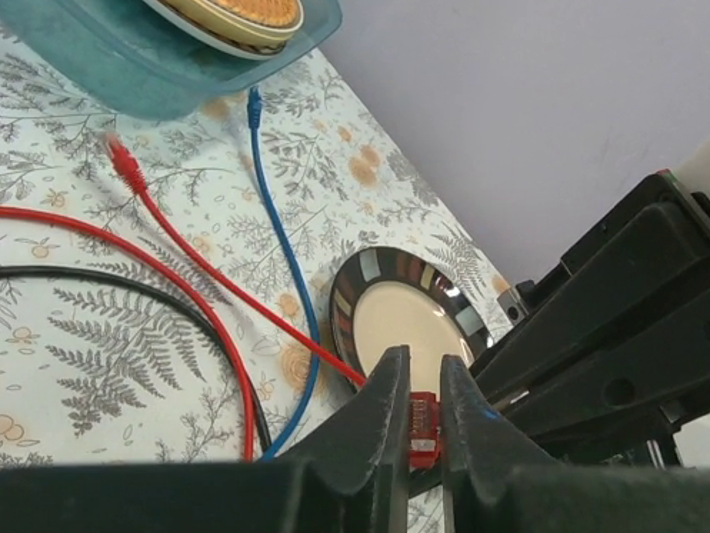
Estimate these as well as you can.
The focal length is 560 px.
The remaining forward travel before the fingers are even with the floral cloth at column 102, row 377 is 8.6 cm.
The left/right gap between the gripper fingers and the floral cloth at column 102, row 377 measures 19.0 cm left.
